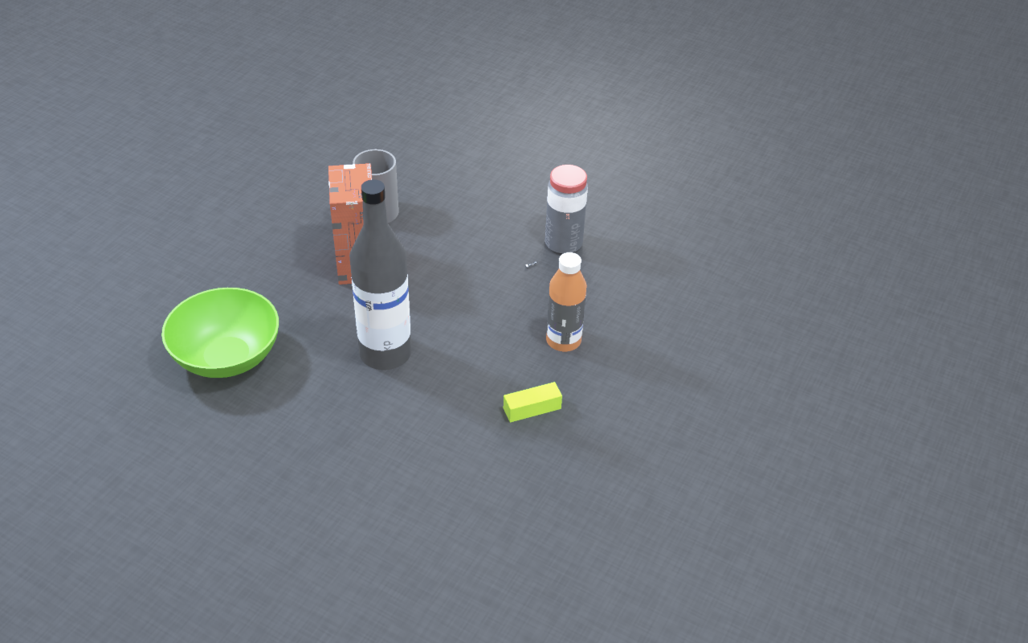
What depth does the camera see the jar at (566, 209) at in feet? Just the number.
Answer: 5.7
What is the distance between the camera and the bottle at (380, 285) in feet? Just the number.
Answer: 5.0
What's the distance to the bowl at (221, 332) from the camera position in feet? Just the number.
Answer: 5.5
